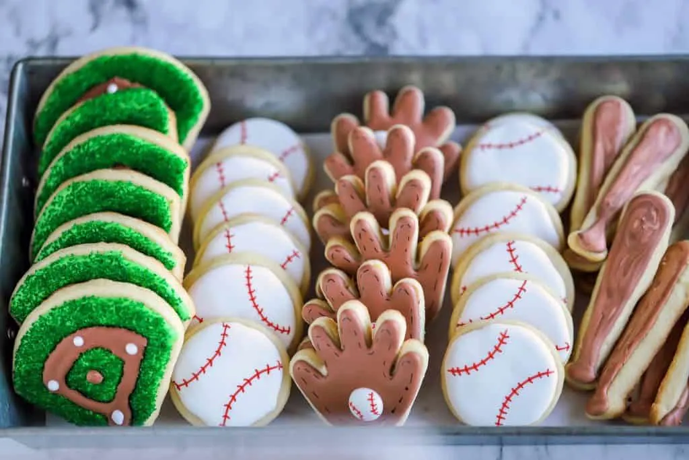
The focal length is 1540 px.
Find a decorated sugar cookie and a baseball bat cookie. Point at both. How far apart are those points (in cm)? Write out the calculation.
Decorated sugar cookie: at (98, 353), depth: about 73.9 cm
Baseball bat cookie: at (621, 283), depth: about 76.2 cm
Difference across the image: about 25.7 cm
Depth difference = 76.2 - 73.9 = 2.3 cm
Total distance = sqrt(difference across the image^2 + depth difference^2) = sqrt(25.7^2 + 2.3^2) = 25.8 cm
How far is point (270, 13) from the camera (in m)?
0.923
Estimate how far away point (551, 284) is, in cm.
77.2
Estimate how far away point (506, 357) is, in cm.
74.0
